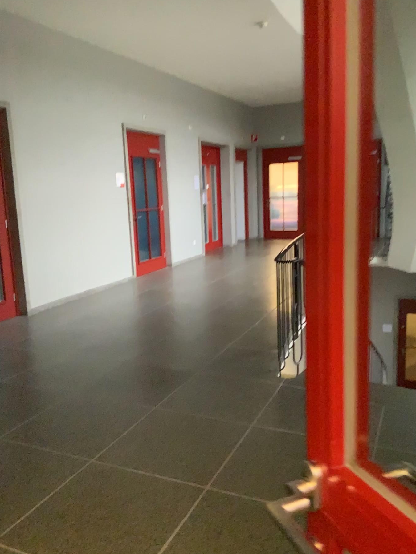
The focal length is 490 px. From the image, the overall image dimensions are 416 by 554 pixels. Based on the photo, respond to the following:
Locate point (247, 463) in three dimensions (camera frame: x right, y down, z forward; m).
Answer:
(0.21, 0.98, 2.60)

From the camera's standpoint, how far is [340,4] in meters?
0.51

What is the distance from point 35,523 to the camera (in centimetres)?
220

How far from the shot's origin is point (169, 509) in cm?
226

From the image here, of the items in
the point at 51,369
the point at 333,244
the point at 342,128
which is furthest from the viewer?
the point at 51,369

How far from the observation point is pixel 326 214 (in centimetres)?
56

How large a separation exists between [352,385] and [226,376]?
324 centimetres

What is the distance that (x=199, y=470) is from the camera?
2.56m

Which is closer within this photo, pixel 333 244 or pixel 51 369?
pixel 333 244

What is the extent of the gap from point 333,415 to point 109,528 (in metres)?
1.91

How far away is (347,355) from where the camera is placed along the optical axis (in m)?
0.63

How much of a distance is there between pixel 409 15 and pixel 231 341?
10.3 ft

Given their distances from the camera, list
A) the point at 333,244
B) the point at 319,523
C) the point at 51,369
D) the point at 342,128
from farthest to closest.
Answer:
the point at 51,369
the point at 319,523
the point at 333,244
the point at 342,128

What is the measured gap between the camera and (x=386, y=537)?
1.75 feet

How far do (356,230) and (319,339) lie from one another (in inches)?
5.5

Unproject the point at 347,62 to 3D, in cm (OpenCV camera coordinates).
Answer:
(15, -24, 54)

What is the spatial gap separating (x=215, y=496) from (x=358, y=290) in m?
2.02

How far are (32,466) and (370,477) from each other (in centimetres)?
247

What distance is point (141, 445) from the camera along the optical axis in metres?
2.84

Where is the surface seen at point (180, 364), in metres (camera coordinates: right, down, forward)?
(-0.23, 0.73, 4.11)

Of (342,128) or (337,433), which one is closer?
(342,128)

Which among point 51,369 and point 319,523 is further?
point 51,369

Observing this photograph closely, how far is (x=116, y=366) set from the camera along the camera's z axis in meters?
4.09
